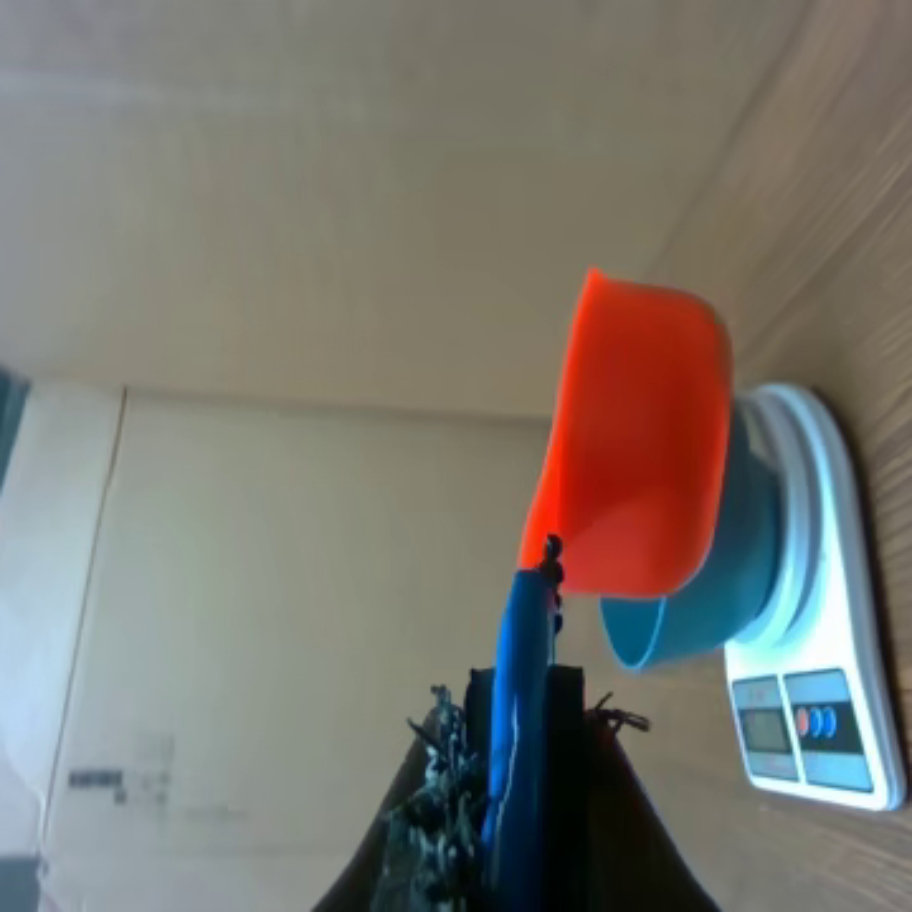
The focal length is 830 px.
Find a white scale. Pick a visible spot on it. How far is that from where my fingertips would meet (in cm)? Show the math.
Where the fingertips would meet: pixel (544, 754), depth ≈ 9.5 cm
White scale: pixel (809, 687), depth ≈ 41.2 cm
Ahead = object depth - fingertip depth = 41.2 - 9.5 = 31.7 cm
Right of the fingertips ≈ 13.2 cm
Down from the fingertips ≈ 8.3 cm
Straight-line distance = √(ahead² + right² + down²) = √(31.7² + 13.2² + 8.3²) = 35.3 cm
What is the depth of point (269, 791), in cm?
111.3
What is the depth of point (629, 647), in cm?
45.8
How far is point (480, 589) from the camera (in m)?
1.22
